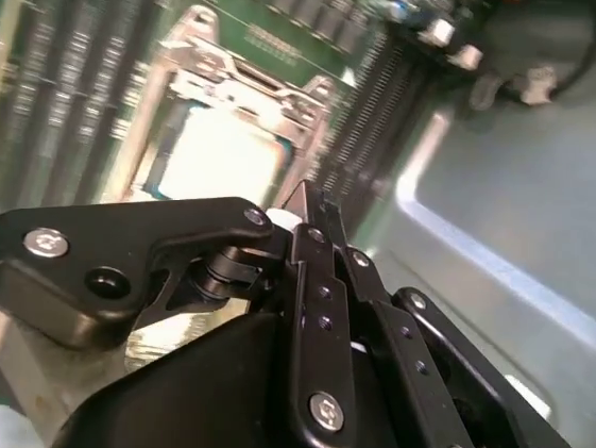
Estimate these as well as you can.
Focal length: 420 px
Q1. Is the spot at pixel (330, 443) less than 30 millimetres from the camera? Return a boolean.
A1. False

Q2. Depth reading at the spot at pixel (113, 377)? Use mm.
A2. Approximately 66 millimetres

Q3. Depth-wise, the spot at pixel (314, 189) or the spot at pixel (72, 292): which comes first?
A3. The spot at pixel (72, 292)

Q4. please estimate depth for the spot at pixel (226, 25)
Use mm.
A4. Approximately 155 millimetres

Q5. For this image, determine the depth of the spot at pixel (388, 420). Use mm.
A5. Approximately 75 millimetres

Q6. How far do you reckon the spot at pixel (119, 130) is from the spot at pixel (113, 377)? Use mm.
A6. Approximately 114 millimetres

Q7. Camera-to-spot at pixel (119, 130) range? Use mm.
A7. Approximately 156 millimetres

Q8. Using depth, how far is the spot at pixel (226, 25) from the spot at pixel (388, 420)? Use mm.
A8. Approximately 141 millimetres

